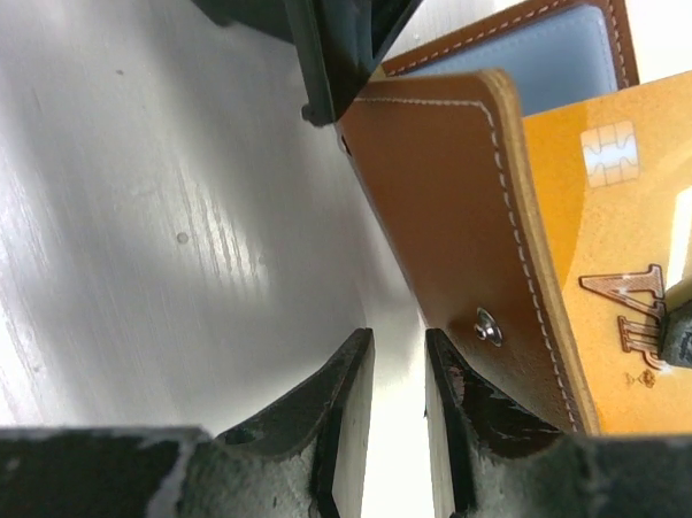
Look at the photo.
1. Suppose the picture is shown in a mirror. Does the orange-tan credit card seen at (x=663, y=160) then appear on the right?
no
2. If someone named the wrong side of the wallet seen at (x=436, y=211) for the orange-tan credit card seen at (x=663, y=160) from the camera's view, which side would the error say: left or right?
left
